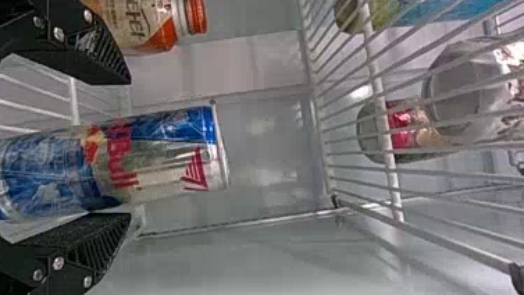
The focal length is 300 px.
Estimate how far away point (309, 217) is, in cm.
41.3
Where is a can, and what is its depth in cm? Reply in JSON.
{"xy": [143, 157], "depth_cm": 15.9}
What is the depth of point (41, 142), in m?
0.17
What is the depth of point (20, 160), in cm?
16.0
